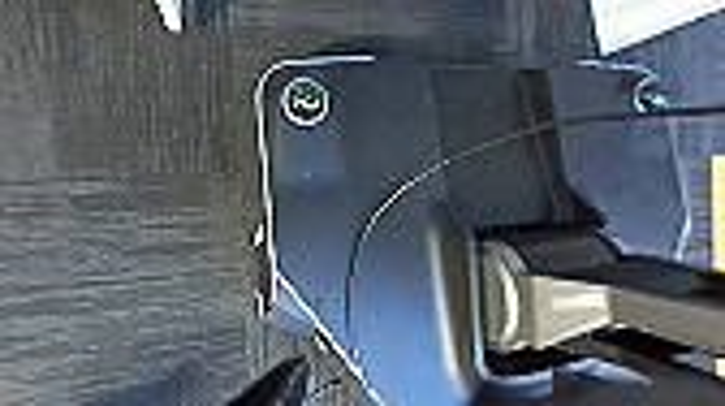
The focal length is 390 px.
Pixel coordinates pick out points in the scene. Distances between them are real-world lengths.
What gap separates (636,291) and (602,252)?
159 mm

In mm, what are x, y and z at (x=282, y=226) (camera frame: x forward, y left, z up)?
(442, 85, -15)

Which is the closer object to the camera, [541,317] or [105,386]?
[541,317]

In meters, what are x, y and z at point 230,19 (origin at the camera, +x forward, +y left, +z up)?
(0.693, 0.228, 0.350)

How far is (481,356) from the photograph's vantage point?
460 millimetres

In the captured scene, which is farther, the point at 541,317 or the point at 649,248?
the point at 649,248

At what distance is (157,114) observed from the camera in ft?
2.19

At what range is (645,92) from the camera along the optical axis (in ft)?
1.98

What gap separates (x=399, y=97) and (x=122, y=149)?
48.0cm

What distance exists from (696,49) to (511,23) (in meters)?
0.60

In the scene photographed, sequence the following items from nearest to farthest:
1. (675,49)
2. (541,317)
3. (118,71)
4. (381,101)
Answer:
1. (541,317)
2. (381,101)
3. (118,71)
4. (675,49)

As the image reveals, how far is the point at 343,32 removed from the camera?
29.76 inches

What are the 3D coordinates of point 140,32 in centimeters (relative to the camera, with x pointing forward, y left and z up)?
(65.0, 36.7, 30.7)

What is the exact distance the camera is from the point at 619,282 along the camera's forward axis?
335 mm

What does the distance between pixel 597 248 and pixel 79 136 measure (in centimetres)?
78.2

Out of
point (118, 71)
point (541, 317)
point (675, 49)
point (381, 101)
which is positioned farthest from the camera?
point (675, 49)

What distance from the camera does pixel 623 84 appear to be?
60.6cm

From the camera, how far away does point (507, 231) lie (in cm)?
54.8

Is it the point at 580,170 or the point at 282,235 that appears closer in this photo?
the point at 282,235

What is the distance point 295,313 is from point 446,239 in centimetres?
20.1

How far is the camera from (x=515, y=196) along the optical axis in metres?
0.56

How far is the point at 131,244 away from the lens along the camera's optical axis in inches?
26.14

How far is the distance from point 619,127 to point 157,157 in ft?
2.48
